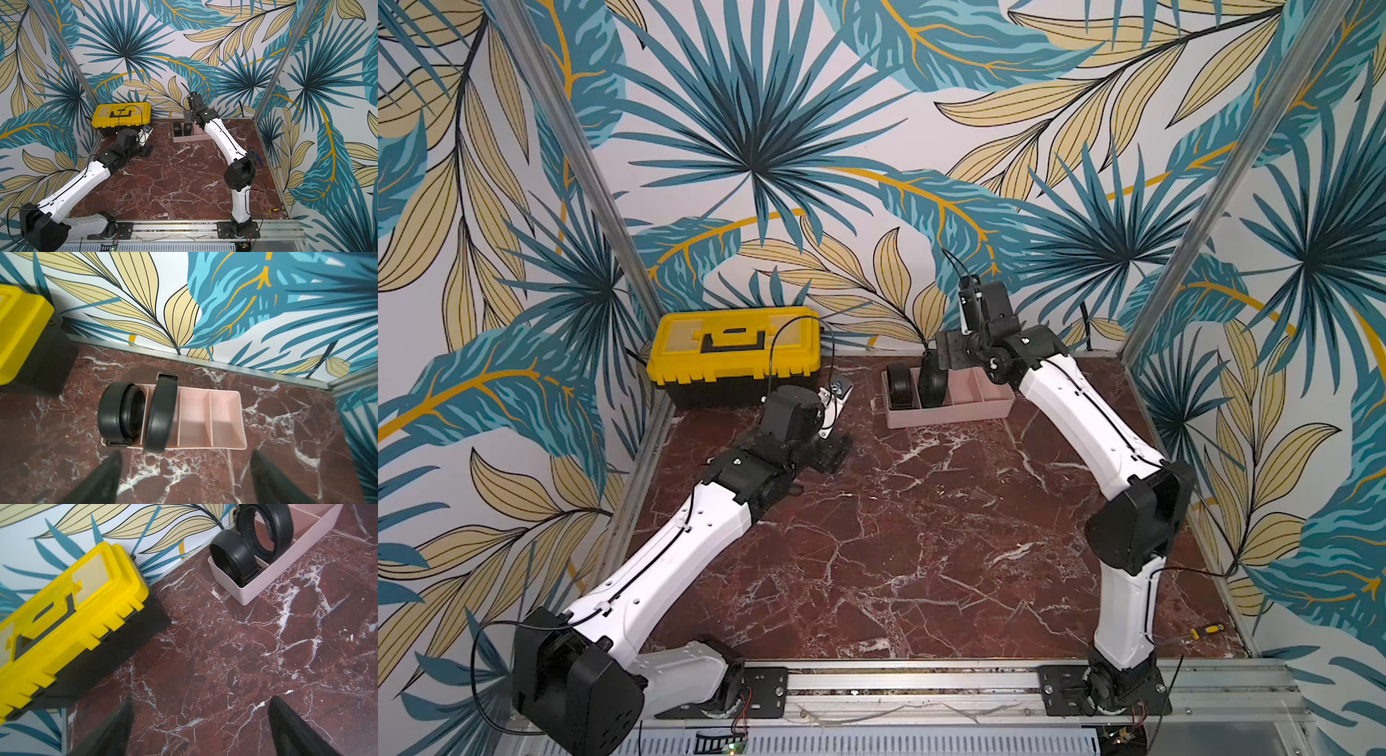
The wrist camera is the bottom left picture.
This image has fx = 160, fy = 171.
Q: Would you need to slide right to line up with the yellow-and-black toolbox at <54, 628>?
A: No
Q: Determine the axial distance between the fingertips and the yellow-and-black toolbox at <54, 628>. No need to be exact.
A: Approximately 17 cm
